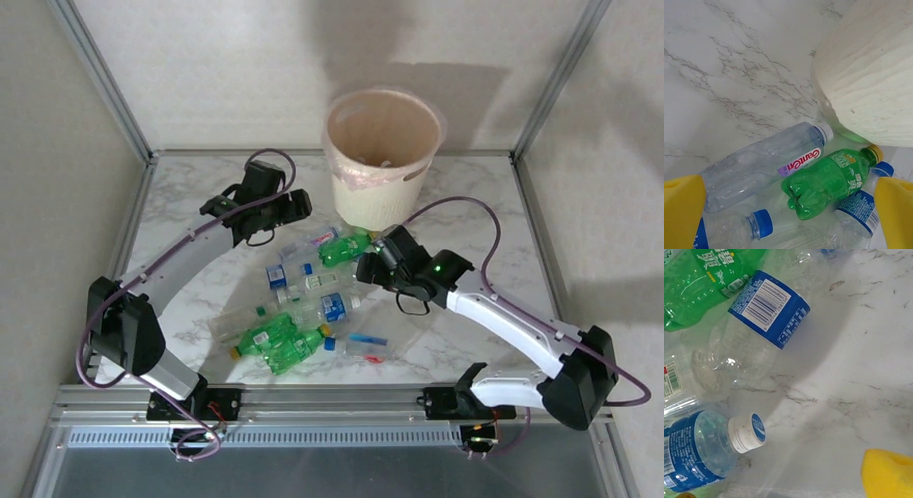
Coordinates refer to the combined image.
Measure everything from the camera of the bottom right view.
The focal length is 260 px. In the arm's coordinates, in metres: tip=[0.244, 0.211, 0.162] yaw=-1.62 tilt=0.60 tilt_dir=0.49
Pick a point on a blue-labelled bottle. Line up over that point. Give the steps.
Blue-labelled bottle: pixel (765, 315)
Going straight down, the gripper lands at: (816, 414)
Gap right in the picture ≈ -0.028 m
Gap up in the picture ≈ 0.079 m
Picture right, in the arm's axes = (cos(yaw), sin(yaw)) = (cos(-1.62), sin(-1.62)) = (-0.049, -0.999)
Picture up, in the arm's axes = (-sin(yaw), cos(yaw)) = (0.999, -0.049)
Move = gap right × picture right + gap up × picture up = -0.028 × (-0.049, -0.999) + 0.079 × (0.999, -0.049) = (0.080, 0.024) m
New position = tip + move = (0.244, 0.211) + (0.080, 0.024) = (0.324, 0.235) m
Distance to move = √(0.080² + 0.024²) = 0.084 m
Lined up already (within 0.02 m)? 0.084 ≥ 0.02, so no
